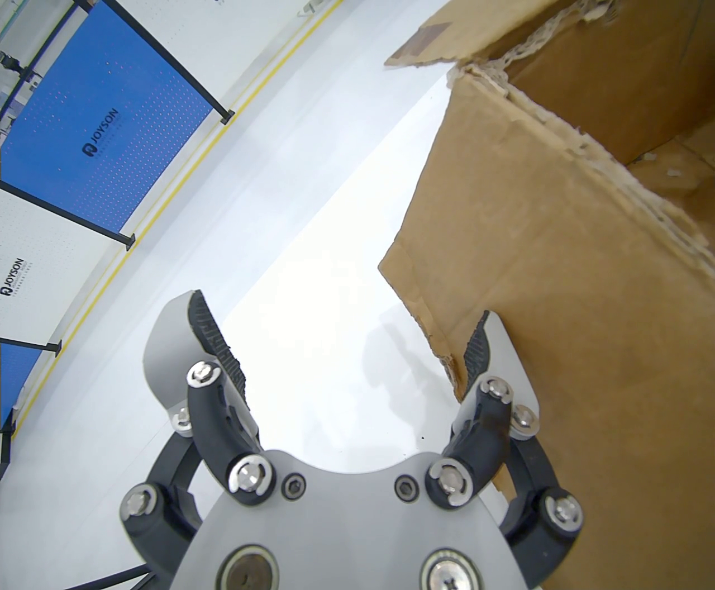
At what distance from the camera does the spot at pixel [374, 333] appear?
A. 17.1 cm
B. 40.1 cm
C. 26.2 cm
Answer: C.
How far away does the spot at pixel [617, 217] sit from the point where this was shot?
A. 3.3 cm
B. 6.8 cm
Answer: B.
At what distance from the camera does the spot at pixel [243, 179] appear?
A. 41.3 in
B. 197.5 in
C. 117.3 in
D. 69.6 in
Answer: D.
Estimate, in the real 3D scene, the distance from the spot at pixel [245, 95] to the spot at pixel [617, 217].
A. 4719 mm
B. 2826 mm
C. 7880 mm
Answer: B.
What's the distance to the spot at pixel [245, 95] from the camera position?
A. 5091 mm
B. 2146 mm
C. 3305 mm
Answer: B.
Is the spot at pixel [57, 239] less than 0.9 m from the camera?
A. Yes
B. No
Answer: B.
